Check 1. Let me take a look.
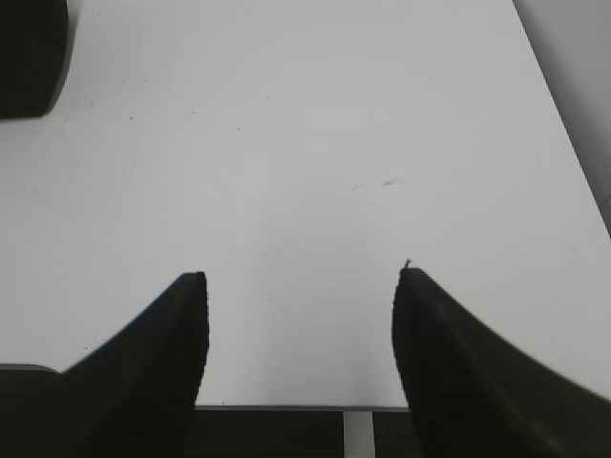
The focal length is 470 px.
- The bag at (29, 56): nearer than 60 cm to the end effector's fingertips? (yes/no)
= Yes
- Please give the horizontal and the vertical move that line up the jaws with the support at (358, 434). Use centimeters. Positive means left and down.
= [-3.8, 18.9]
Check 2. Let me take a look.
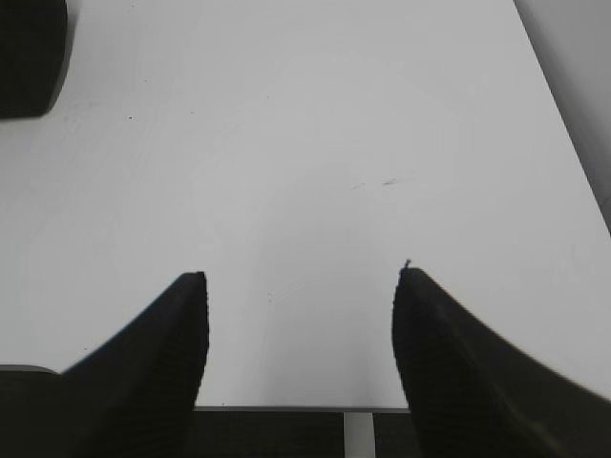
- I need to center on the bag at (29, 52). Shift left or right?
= left
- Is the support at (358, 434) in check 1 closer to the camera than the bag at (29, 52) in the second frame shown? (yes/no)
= Yes
